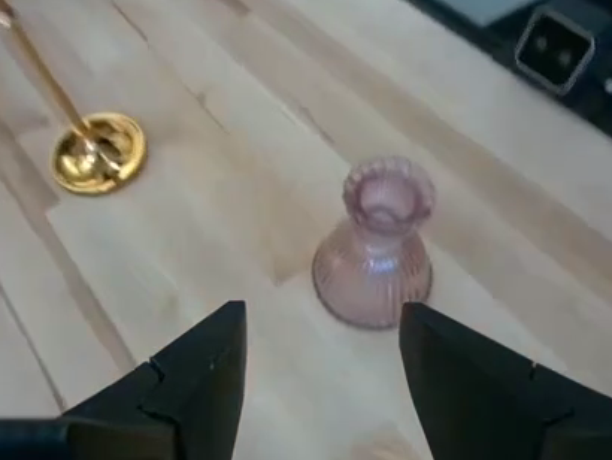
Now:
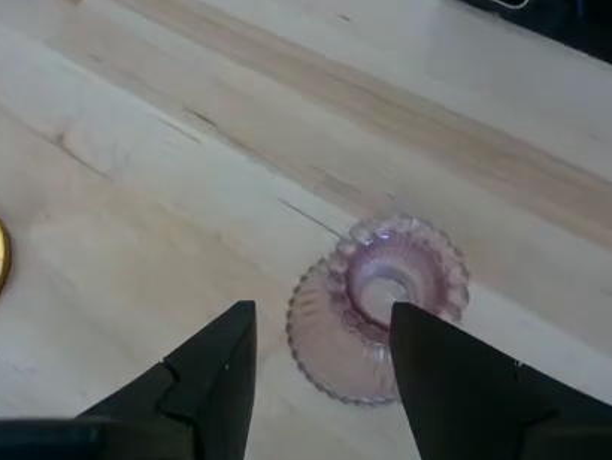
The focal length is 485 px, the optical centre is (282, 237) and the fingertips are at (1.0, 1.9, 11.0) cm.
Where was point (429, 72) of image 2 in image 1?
[476, 118]
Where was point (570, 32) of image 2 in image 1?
[605, 119]
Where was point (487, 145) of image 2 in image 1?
[505, 180]
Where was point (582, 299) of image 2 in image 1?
[547, 309]
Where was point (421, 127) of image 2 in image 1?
[458, 155]
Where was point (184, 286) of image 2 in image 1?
[252, 212]
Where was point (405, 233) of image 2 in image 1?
[401, 171]
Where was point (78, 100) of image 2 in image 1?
[221, 77]
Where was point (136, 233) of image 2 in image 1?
[232, 170]
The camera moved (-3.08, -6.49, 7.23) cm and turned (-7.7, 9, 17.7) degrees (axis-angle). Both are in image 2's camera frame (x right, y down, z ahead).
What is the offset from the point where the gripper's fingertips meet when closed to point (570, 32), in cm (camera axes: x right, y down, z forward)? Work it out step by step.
Match in image 1: (605, 119)
Lens distortion: small
Without the rotation = (605, 119) rotated by (7.7, -9, -17.7) degrees = (462, -20)
Parallax in x = 462 − 570 = -108 px
Pixels from centre = 462 − 282 = 180 px
Depth = (focal length × move right − pixels from centre × move ahead) ÷ parallax = (485 × (-3.08) − 180 × 7.23) ÷ (-108) = (-1493.8 − 1301.4) ÷ (-108) = -2795.2 ÷ (-108) = 25.9 cm
Right of the camera ≈ 15.7 cm
Down from the camera ≈ -11.1 cm
From the fingertips = (right, down, depth) − fingertips = (15.7, -11.1, 25.9) − (1.0, 1.9, 11.0) = (14.7, -13.0, 14.9) cm
Would the fingertips close on that exact spot? no
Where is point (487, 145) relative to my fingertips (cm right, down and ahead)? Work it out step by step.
Match in image 1: (505, 180)
Lens distortion: small
Without the rotation = (505, 180) rotated by (7.7, -9, -17.7) degrees = (388, 65)
Parallax in x = 388 − 487 = -99 px
Pixels from centre = 388 − 282 = 106 px
Depth = (focal length × move right − pixels from centre × move ahead) ÷ parallax = (485 × (-3.08) − 106 × 7.23) ÷ (-99) = (-1493.8 − 766.38) ÷ (-99) = -2260.18 ÷ (-99) = 22.8 cm
Right of the camera = (x − centre x) × depth ÷ focal length = (487 − 282) × 22.8 ÷ 485 = 9.6 cm
Down from the camera = (y − centre y) × depth ÷ focal length = (145 − 237) × 22.8 ÷ 485 = -4.3 cm
From the fingertips = (right, down, depth) − fingertips = (9.6, -4.3, 22.8) − (1.0, 1.9, 11.0) = (8.6, -6.2, 11.8) cm
Would the fingertips close on that exact spot? no
